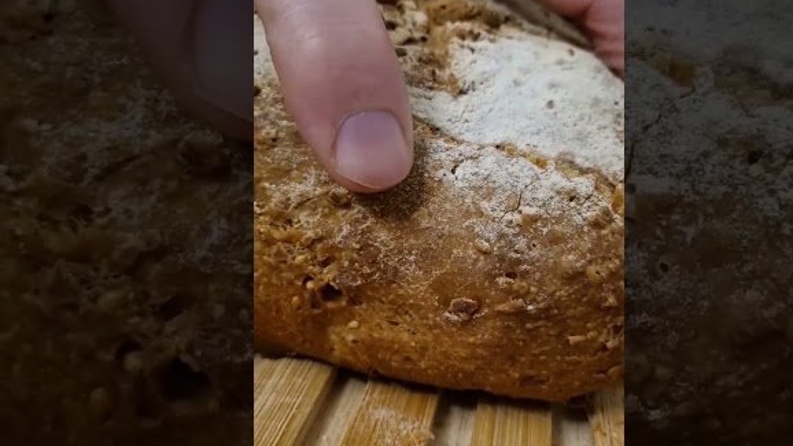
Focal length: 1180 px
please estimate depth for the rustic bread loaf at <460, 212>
320 millimeters, roughly.
